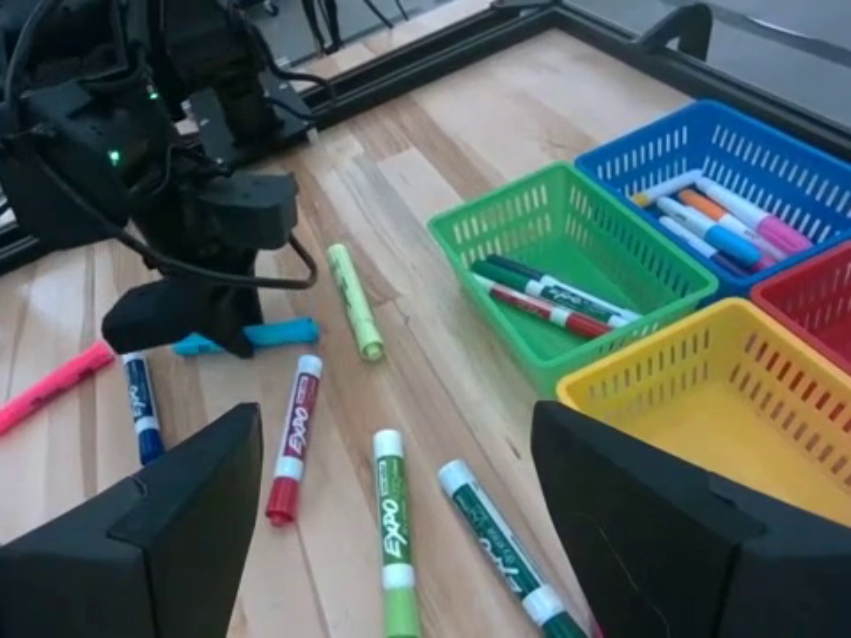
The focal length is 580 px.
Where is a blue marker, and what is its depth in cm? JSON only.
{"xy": [149, 436], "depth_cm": 40.7}
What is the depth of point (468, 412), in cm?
36.5
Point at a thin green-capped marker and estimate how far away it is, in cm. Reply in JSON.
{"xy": [520, 573], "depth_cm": 28.3}
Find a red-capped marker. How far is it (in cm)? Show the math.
Position in the image: (307, 380)
Endpoints: (278, 526), (309, 355)
Size in the image = sqrt((309 - 278)**2 + (526 - 355)**2) = 174 px
Real size ~ 11.9 cm
Depth = focal length * real size / size in the image = 580 * 11.9 / 174 = 39.7 cm
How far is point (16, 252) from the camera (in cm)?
63.7
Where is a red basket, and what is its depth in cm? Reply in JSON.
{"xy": [834, 298], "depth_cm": 32.0}
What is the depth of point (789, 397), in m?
0.287
